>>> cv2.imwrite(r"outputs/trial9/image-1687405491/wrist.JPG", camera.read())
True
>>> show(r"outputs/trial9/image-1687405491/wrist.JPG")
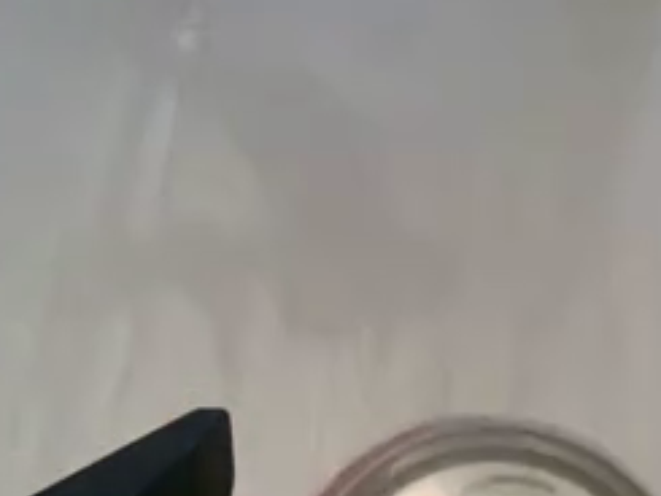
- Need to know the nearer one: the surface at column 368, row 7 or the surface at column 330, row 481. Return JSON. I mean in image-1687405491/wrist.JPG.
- {"result": "surface at column 330, row 481"}
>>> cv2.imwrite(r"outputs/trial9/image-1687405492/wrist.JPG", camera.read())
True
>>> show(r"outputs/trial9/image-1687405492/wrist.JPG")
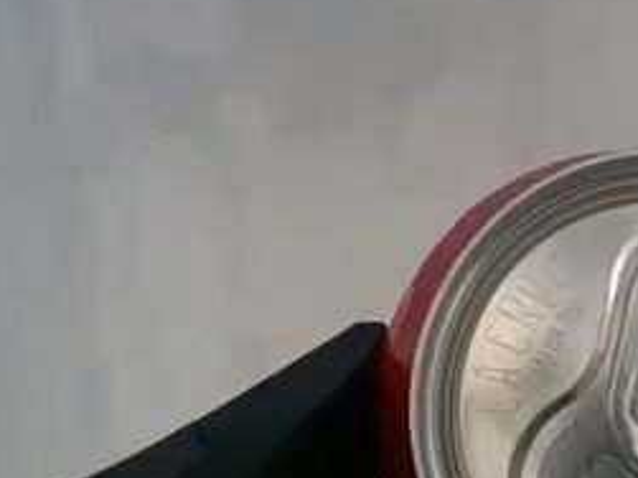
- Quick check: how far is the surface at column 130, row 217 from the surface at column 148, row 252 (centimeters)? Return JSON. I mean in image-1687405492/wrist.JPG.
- {"result_cm": 1.1}
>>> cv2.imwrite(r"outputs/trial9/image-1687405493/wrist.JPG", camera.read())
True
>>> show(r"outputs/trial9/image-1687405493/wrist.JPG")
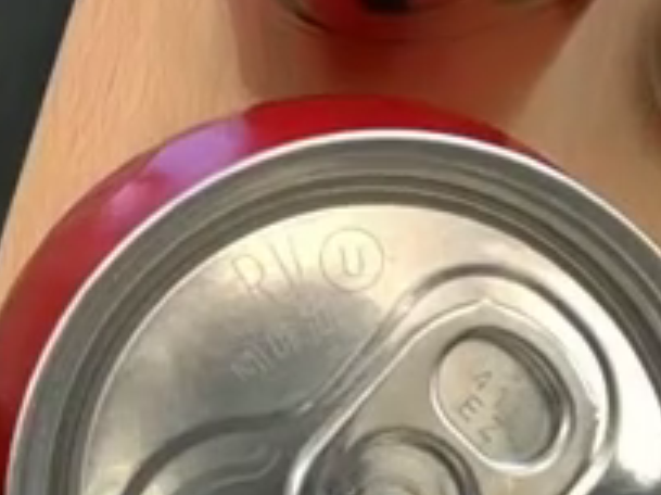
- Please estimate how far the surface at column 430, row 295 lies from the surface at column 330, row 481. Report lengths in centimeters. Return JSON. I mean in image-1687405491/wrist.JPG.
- {"result_cm": 6.4}
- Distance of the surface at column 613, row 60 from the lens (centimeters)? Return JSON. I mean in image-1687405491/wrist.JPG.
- {"result_cm": 29.9}
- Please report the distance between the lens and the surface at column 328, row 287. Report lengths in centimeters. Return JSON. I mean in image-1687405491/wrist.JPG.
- {"result_cm": 26.7}
